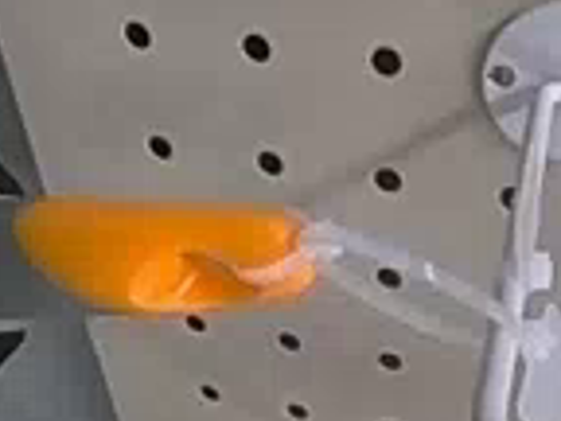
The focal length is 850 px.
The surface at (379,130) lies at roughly 7.3 inches from the camera.
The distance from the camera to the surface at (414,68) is 6.9 inches.
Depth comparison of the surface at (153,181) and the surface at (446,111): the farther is the surface at (153,181).
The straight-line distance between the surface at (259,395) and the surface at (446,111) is 4.6 inches.
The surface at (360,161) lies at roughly 7.6 inches from the camera.
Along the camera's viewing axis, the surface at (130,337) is 10.2 inches out.
